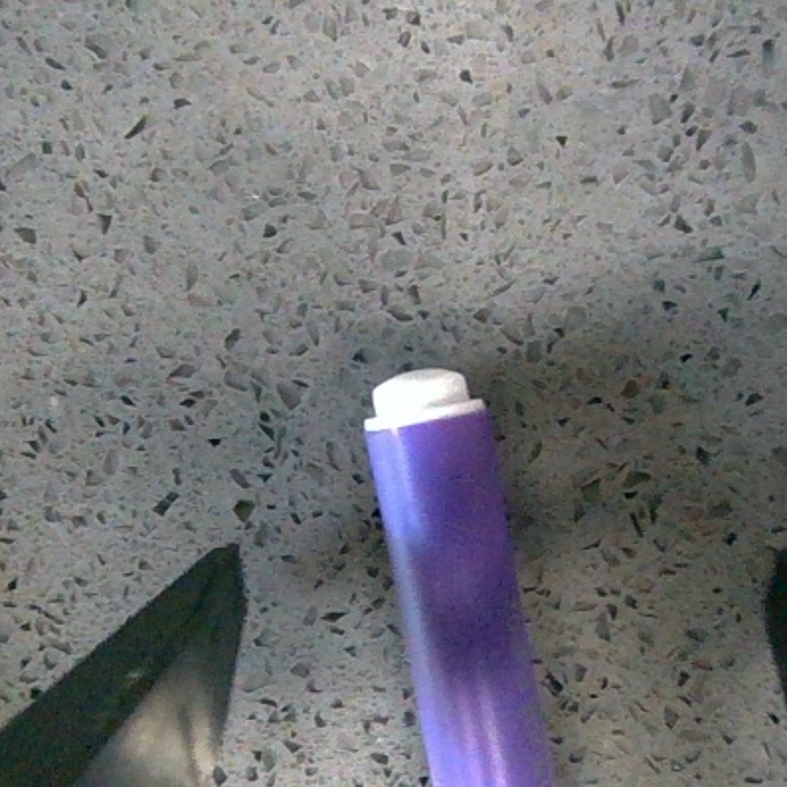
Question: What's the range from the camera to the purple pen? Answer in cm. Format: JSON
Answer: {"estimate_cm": 9.6}

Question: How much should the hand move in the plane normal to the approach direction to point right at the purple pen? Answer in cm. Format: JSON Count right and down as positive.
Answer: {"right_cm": -0.5, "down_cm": 0.0}

